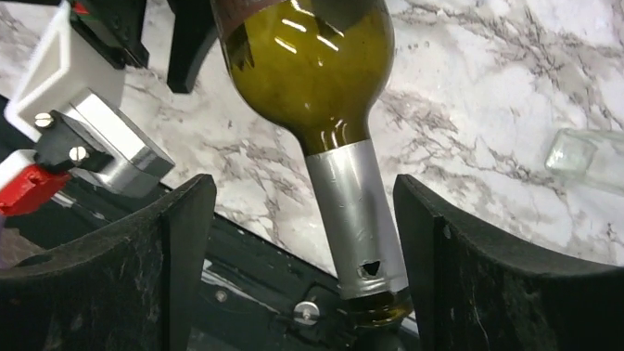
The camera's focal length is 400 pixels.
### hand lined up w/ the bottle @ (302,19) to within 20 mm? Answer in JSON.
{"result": false}

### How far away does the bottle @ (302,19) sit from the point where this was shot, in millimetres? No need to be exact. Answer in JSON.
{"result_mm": 147}

